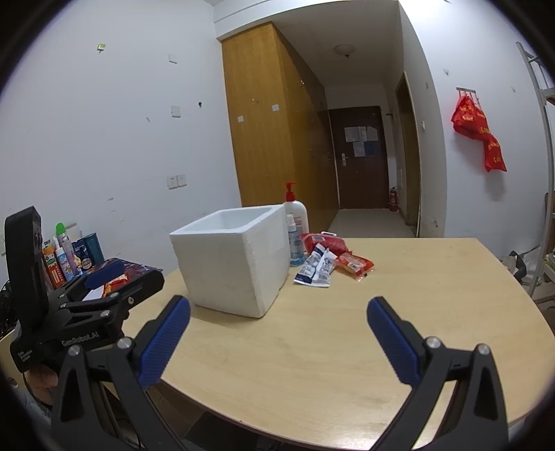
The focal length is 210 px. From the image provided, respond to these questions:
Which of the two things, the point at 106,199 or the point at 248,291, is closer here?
the point at 248,291

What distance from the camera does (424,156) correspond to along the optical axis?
5.576 feet

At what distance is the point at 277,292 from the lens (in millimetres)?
416

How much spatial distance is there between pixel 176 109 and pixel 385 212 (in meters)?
3.630

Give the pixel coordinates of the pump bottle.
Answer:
(297, 212)

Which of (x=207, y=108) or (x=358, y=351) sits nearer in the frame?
(x=358, y=351)

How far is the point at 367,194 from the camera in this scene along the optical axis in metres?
3.888

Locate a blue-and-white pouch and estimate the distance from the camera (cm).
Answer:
(316, 268), 45.7 cm

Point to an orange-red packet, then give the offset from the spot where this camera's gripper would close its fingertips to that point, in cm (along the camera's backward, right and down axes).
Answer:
[356, 264], offset (-31.1, 16.9, 2.6)

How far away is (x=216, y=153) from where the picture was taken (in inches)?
66.88

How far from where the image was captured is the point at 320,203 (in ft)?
8.623

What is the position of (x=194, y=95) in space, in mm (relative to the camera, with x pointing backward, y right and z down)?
(-1358, -686, -1143)

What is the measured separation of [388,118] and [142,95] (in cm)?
396.1

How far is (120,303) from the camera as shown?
0.358ft

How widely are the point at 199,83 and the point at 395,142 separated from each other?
3.325 m

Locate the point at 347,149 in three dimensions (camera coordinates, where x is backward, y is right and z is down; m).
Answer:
(-3.755, 1.358, -1.693)

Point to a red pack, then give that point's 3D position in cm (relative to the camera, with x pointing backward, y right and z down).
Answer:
(324, 243), at (-51.0, 11.4, 1.8)

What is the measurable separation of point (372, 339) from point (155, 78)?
1757mm

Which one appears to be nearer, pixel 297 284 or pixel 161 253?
pixel 297 284

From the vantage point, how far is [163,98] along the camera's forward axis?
109.5 centimetres

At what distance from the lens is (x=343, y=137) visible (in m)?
3.694
